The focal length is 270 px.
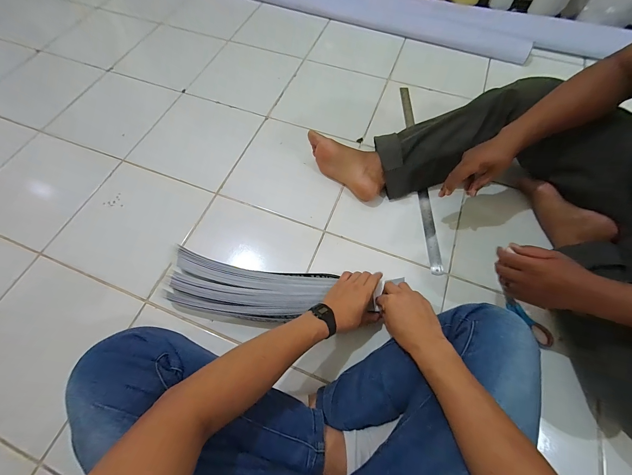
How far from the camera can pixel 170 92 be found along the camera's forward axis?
982 millimetres

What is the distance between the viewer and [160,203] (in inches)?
31.42

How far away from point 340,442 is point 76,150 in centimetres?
130.7

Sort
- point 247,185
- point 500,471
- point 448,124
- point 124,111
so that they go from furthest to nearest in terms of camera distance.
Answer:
point 124,111 → point 247,185 → point 448,124 → point 500,471

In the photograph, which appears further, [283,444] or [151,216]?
[151,216]

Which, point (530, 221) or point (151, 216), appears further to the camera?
point (151, 216)

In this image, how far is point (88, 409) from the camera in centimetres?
30.6

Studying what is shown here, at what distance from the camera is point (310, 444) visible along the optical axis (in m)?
0.391

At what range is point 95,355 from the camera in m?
0.337

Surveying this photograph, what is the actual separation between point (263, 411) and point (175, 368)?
0.441 feet

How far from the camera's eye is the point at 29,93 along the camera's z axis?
40.07 inches

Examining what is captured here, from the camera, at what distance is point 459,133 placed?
24.95 inches

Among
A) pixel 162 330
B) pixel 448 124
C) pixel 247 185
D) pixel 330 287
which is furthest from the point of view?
pixel 247 185

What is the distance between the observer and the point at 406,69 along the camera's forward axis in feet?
3.427

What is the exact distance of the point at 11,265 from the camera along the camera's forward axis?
935 millimetres

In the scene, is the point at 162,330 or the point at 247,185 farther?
the point at 247,185

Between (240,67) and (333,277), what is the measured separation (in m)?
0.959

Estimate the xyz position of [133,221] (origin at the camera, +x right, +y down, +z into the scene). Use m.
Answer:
(-0.508, -0.044, 0.755)

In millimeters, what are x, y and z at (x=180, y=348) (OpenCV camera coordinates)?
(-191, 156, 380)

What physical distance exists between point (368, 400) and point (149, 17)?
6.463 feet

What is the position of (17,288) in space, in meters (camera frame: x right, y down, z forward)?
(-0.663, 0.113, 0.600)

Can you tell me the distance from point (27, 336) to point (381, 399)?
81.1 cm

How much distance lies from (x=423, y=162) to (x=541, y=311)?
16.15 inches
